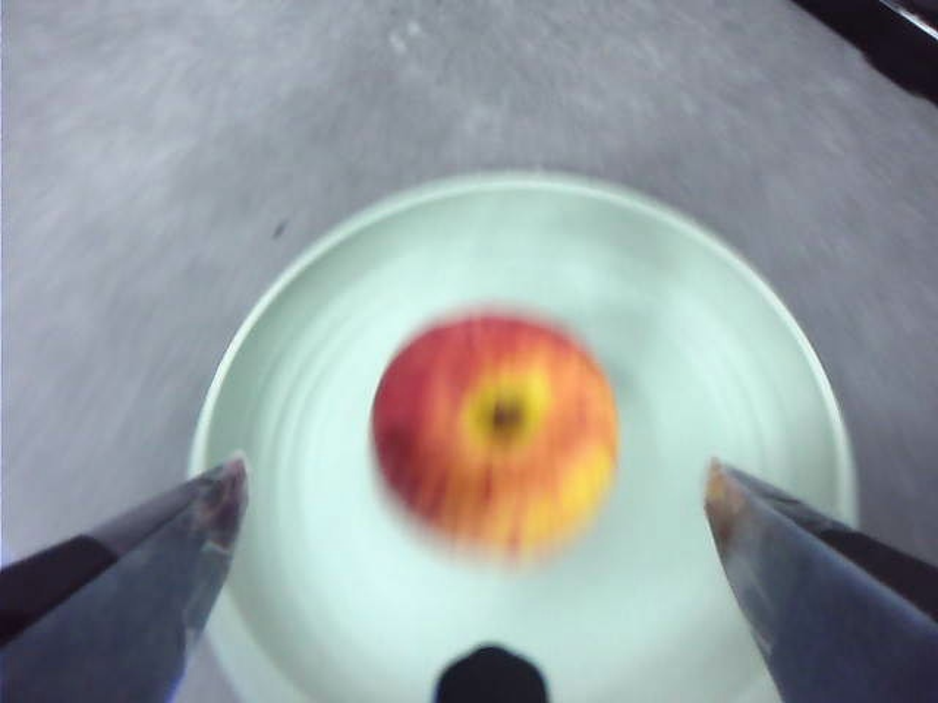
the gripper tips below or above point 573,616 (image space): above
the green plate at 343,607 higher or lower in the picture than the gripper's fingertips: lower
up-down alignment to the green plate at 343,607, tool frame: down 8.3 cm
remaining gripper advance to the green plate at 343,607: 5.5 cm
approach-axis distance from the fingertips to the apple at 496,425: 2.9 cm
